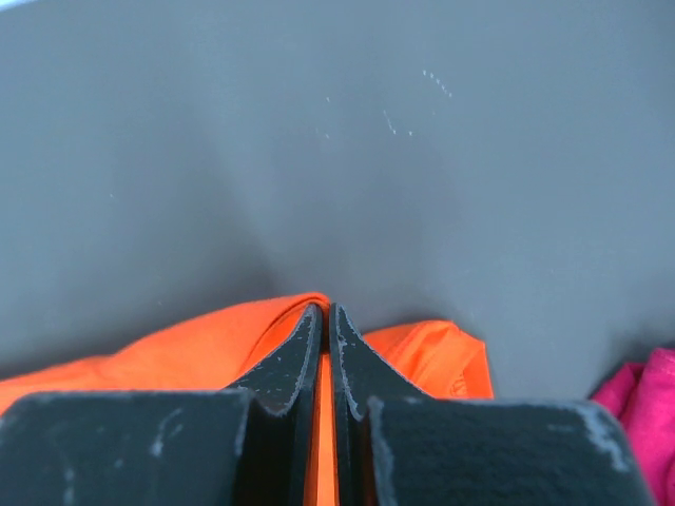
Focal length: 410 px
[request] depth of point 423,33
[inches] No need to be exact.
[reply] 12
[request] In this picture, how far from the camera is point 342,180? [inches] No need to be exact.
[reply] 12
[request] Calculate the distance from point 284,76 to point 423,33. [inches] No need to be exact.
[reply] 4
